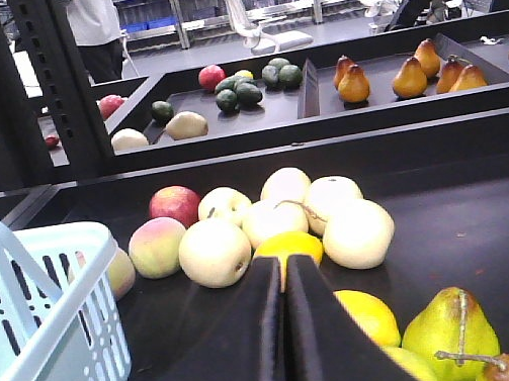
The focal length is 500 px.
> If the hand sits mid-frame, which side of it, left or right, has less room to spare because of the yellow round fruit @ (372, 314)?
right
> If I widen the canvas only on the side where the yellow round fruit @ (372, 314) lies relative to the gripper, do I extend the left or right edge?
right
